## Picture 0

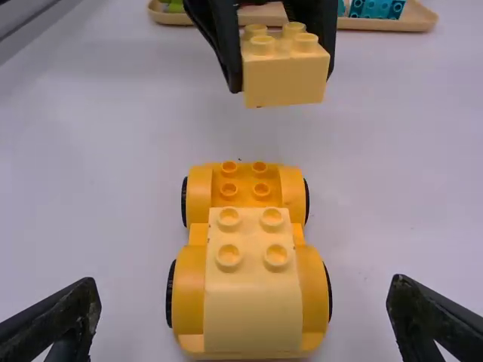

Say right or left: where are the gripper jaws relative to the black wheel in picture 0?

right

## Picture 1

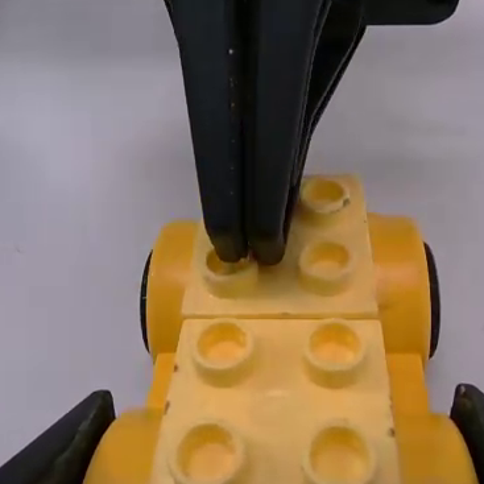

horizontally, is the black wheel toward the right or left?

right

